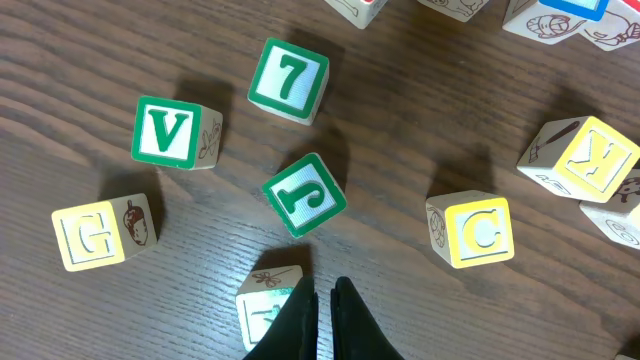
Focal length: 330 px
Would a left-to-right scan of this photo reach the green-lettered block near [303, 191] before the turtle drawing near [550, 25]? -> yes
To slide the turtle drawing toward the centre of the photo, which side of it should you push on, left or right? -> right
